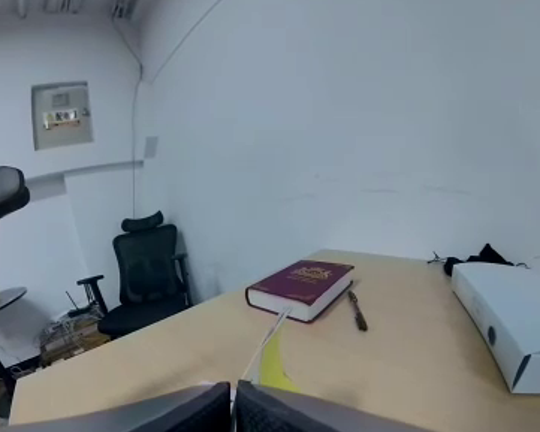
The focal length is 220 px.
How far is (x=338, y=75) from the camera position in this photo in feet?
2.496

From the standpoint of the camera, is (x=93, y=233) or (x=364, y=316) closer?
(x=364, y=316)

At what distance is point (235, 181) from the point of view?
1.187 meters

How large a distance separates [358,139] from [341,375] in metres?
0.719

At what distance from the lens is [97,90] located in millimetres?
1473

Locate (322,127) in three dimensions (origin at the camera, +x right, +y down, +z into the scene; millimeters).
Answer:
(191, -323, 837)

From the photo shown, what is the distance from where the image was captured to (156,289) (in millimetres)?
1378

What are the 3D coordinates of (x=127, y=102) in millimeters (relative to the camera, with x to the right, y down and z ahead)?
(-1120, -1004, 1646)

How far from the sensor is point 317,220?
906mm

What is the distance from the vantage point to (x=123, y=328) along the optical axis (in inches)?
35.80

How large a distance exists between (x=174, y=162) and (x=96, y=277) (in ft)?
3.152

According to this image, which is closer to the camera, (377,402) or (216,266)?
(377,402)

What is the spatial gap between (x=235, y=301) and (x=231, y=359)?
0.681 ft

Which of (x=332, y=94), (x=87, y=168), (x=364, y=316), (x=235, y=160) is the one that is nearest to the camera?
(x=364, y=316)

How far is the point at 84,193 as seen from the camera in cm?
141.4

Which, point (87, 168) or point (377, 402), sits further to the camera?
point (87, 168)

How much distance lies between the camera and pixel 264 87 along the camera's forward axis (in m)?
0.973

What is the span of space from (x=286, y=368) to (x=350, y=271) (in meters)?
0.310

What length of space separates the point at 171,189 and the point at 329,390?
1.752 m

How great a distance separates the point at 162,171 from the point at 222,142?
815mm

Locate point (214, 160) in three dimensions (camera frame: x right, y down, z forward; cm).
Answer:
(-30.3, -31.8, 127.2)

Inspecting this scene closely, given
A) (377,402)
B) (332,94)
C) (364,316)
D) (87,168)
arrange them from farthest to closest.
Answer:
(87,168) > (332,94) > (364,316) > (377,402)

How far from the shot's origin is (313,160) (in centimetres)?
88.3
